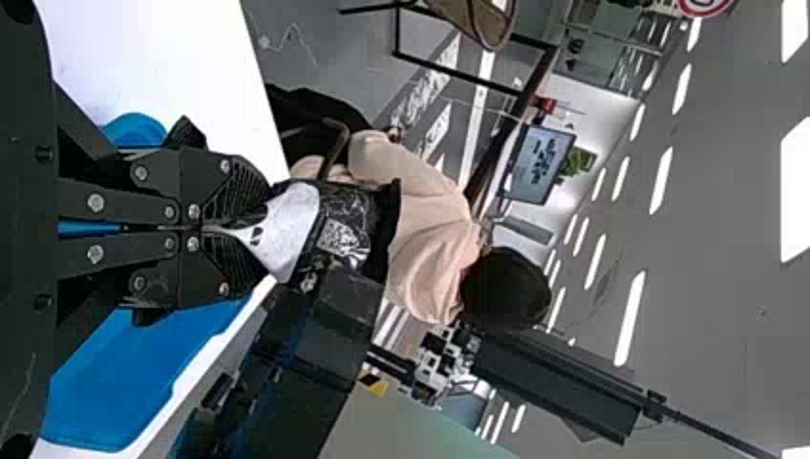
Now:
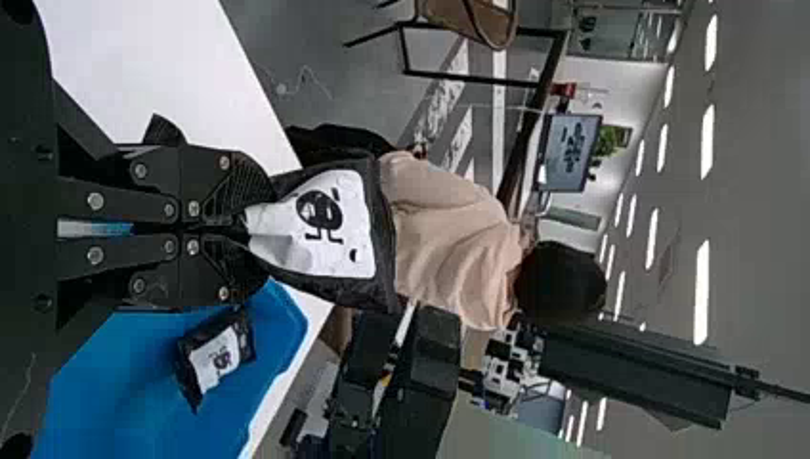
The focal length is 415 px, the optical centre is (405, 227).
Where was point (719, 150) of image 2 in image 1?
[670, 190]
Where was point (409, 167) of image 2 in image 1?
[382, 148]
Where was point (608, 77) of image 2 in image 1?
[585, 101]
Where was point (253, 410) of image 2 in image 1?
[180, 369]
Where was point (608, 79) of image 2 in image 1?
[585, 103]
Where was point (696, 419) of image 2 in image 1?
[603, 433]
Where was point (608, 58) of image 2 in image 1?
[588, 83]
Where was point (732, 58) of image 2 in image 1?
[697, 108]
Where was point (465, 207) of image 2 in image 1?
[430, 198]
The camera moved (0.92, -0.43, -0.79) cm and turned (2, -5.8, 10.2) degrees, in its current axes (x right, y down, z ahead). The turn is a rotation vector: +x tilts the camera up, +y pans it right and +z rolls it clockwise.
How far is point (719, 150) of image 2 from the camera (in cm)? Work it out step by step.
Same point in image 1: (670, 190)
Lens distortion: small
With the camera's turn undone = (670, 190) rotated by (-2, 5.8, -10.2) degrees = (721, 149)
Disparity in x = 721 - 719 = 2 px, too small to triangulate
Estimated depth ≈ 502.2 cm
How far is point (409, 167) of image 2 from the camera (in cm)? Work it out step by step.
Same point in image 1: (382, 148)
Lens distortion: small
With the camera's turn undone = (382, 148) rotated by (-2, 5.8, -10.2) degrees = (412, 165)
Disparity in x = 412 - 409 = 3 px, too small to triangulate
Estimated depth ≈ 114.7 cm
